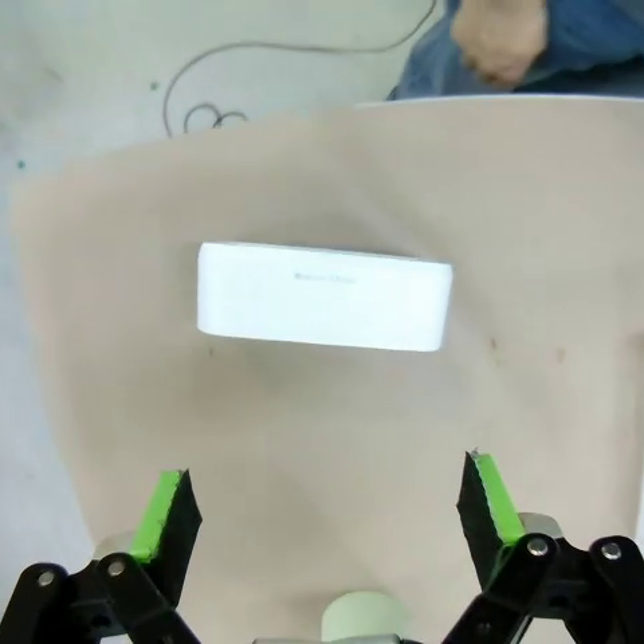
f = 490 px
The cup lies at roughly 0.320 m from the camera.
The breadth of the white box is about 0.048 m.
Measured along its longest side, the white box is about 0.133 m.
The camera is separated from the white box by 0.245 m.
